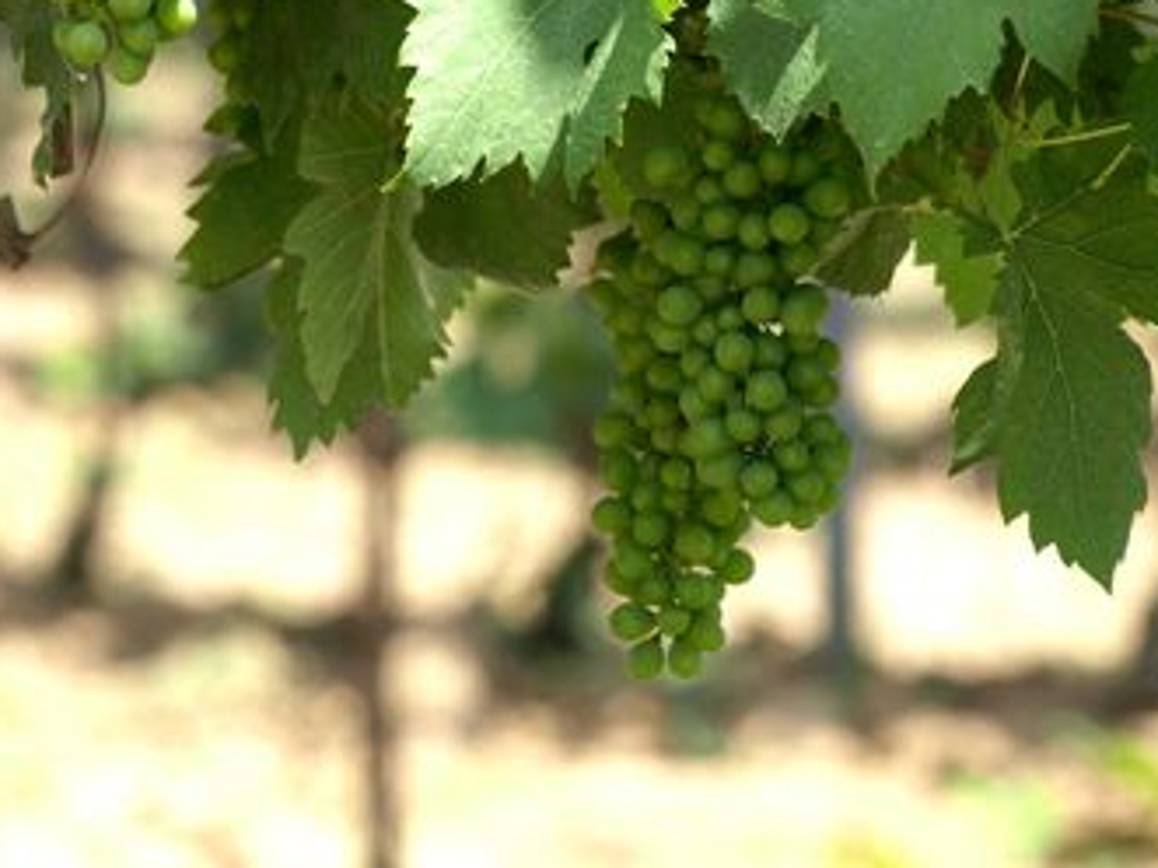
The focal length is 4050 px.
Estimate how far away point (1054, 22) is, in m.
1.174
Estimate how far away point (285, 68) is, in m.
1.364
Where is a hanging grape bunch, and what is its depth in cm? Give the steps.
Position in the image: (718, 369)
Endpoints: (669, 670), (739, 110)
Apparent span = √((739 - 669)² + (670 - 110)²) = 564 px
Physical span ≈ 18.7 cm
Distance = focal length × physical span / apparent span = 4050 × 18.7 / 564 = 134.3 cm
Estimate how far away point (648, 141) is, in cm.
135.1
